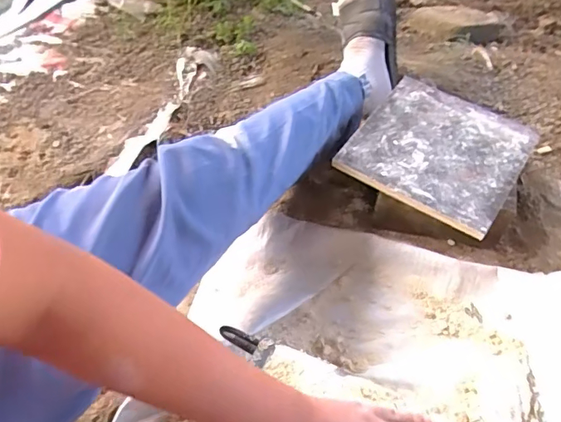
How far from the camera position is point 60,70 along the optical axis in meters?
1.00

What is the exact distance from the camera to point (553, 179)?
0.86 meters

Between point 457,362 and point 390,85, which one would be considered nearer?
point 457,362

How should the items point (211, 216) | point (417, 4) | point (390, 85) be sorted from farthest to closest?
1. point (417, 4)
2. point (390, 85)
3. point (211, 216)

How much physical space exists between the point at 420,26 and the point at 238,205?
1.17 metres

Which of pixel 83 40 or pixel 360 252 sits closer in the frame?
pixel 360 252

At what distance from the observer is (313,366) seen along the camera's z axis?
533 mm

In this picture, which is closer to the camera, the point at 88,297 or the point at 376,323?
the point at 88,297

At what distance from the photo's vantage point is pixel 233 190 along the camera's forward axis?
1.914 feet

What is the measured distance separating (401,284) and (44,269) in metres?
0.56

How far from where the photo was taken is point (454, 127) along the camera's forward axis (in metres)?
0.81

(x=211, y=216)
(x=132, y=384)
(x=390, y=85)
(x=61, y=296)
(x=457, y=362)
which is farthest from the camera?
(x=390, y=85)

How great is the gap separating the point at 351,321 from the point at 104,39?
32.56 inches

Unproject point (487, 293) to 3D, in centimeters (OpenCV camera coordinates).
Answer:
(31.0, 12.3, 72.1)

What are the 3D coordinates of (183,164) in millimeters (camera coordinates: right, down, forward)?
(-112, -54, 561)

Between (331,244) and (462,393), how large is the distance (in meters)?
0.28

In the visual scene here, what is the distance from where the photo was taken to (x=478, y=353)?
67.0 cm

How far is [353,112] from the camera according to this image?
0.85 m

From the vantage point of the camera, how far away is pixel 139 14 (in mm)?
1118

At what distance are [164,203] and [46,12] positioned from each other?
846 mm

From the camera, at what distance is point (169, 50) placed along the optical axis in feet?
3.44

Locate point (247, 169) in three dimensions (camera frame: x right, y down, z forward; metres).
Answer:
(-0.043, -0.054, 0.626)

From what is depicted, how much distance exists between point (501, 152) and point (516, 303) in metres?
0.24
